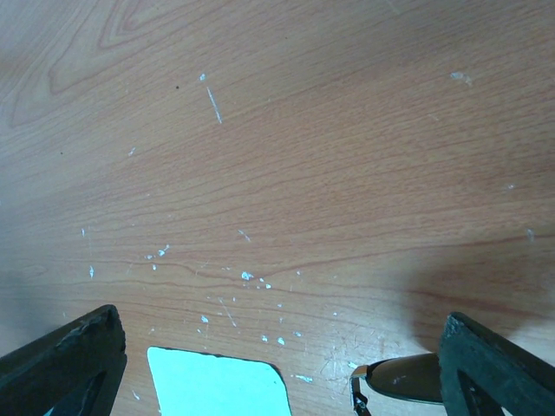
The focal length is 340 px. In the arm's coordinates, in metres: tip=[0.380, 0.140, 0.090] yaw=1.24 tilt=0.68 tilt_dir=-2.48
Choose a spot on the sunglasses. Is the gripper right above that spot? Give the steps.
Sunglasses: pixel (408, 378)
Spot straight below the gripper: (378, 255)
Error right in the image: about 0.025 m
Error up in the image: about -0.033 m
Image right, in the arm's axes = (cos(yaw), sin(yaw)) = (cos(1.24), sin(1.24)) = (0.325, 0.946)
Image up, in the arm's axes = (-sin(yaw), cos(yaw)) = (-0.946, 0.325)
Move = error right * image right + error up * image up = 0.025 * (0.325, 0.946) + (-0.033) * (-0.946, 0.325) = (0.039, 0.013) m
Target = tip + move = (0.380, 0.140) + (0.039, 0.013) = (0.419, 0.153) m
Distance to move = sqrt(0.039^2 + 0.013^2) = 0.041 m
Lined up (within 0.02 m)? 0.041 >= 0.02, so no
